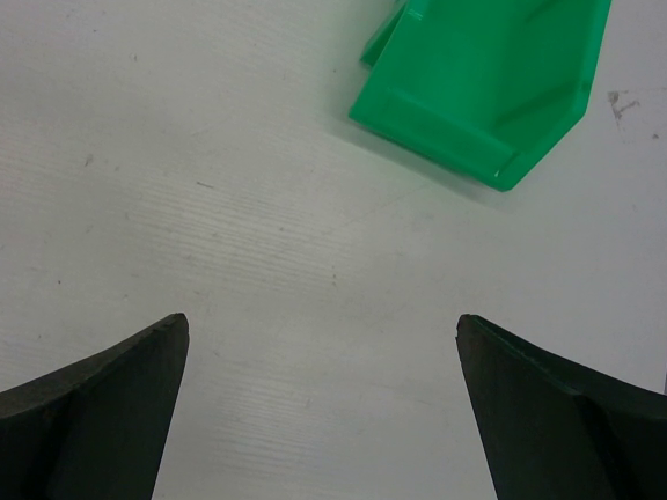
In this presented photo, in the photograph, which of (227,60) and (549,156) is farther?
(549,156)

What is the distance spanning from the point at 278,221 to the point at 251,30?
0.389ft

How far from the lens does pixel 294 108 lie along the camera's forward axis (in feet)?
0.931

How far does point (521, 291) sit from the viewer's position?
12.69 inches

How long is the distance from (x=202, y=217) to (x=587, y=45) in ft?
0.793

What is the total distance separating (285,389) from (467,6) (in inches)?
11.52

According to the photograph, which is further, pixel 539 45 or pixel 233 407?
pixel 539 45

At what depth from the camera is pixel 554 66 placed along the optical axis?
28.5 centimetres

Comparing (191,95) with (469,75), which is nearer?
(191,95)

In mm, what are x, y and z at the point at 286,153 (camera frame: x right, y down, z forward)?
(-29, -59, 280)

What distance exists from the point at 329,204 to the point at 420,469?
0.179 metres

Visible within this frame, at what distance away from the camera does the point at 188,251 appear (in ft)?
0.844

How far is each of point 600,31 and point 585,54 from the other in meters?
0.017

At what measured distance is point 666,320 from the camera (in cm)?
36.1

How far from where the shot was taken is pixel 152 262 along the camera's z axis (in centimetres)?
25.1

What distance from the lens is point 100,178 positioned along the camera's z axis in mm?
247

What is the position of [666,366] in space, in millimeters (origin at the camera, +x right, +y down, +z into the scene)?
(265, 93, 357)

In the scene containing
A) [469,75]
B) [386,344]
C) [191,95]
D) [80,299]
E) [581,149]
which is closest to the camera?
[80,299]

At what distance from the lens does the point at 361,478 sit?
276 mm

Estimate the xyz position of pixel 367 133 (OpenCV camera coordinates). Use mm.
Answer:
(22, -75, 297)

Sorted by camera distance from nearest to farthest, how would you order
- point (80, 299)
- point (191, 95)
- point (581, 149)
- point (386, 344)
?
point (80, 299) → point (191, 95) → point (386, 344) → point (581, 149)

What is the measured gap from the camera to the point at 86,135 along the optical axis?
246mm

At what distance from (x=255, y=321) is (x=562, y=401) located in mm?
202
